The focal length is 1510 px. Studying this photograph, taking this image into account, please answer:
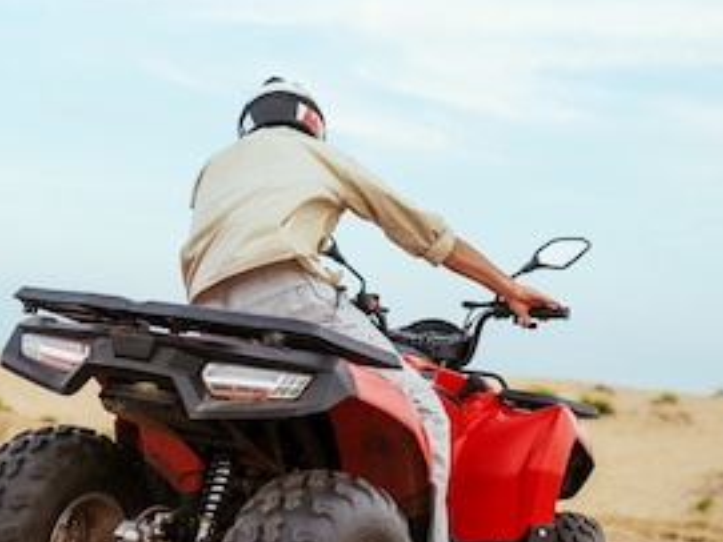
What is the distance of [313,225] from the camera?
5534mm

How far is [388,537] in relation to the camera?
499 cm

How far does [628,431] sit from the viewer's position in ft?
96.6

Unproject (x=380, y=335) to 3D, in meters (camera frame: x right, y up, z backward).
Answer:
(0.07, -0.24, -5.74)

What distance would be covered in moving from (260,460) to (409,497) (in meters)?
0.57

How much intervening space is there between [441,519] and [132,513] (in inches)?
47.0

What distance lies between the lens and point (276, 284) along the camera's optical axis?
214 inches

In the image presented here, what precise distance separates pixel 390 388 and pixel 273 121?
1.20 metres

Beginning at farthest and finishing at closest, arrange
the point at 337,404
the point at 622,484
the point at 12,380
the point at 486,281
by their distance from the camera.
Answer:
the point at 12,380 → the point at 622,484 → the point at 486,281 → the point at 337,404

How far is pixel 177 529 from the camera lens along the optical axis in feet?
17.6

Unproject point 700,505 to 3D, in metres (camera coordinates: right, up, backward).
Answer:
(4.65, -3.23, -21.45)

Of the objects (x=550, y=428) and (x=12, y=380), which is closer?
(x=550, y=428)

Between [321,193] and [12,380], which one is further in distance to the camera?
[12,380]

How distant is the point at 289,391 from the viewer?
483 cm

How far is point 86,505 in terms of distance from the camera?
5.67 metres

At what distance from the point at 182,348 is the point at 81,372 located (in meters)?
0.37

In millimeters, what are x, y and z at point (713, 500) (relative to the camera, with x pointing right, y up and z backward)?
(5115, -3341, -22700)

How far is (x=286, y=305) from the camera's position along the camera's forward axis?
17.8ft

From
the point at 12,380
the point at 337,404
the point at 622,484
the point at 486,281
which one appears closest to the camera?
the point at 337,404

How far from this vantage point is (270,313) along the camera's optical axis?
5452mm

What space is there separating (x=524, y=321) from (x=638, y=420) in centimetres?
2492

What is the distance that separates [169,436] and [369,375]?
87 cm

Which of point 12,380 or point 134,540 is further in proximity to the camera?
point 12,380
